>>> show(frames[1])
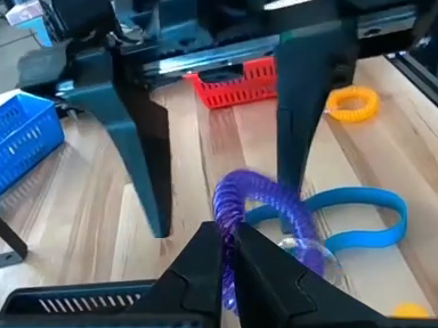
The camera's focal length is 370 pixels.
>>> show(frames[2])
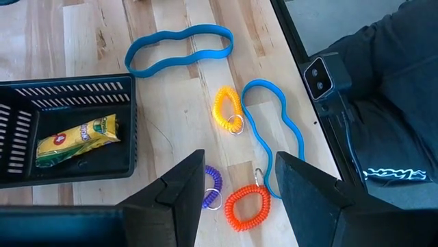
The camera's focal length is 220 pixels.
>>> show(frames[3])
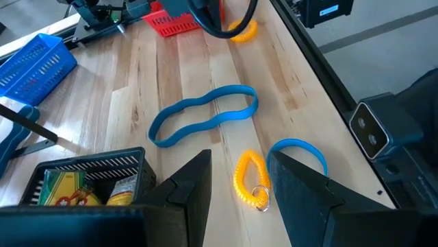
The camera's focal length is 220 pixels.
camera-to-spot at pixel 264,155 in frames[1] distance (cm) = 37
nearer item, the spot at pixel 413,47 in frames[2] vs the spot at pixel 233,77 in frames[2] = spot at pixel 233,77 in frames[2]
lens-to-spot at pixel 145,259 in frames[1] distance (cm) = 31
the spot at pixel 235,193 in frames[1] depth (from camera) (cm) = 12
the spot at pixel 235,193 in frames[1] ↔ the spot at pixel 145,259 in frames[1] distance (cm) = 21
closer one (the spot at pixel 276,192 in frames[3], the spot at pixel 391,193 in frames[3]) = spot at pixel 276,192 in frames[3]
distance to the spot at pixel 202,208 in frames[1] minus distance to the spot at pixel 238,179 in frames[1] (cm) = 21
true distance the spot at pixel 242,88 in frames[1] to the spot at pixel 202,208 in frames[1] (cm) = 16
